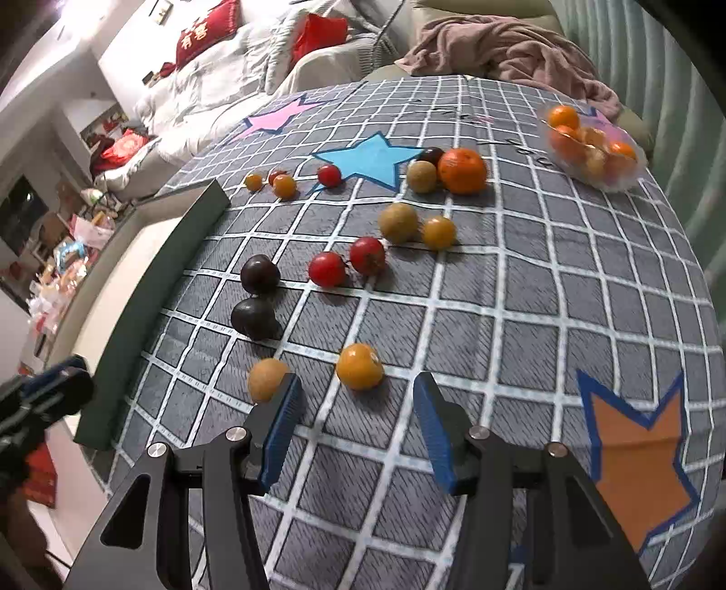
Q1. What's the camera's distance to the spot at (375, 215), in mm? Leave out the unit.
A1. 201

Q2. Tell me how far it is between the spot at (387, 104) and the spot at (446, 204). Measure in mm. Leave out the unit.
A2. 282

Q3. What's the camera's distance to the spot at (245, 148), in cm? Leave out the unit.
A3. 36.7

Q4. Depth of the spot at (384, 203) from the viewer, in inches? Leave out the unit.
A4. 8.1

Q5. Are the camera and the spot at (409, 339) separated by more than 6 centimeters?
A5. yes

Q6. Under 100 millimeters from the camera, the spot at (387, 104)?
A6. no

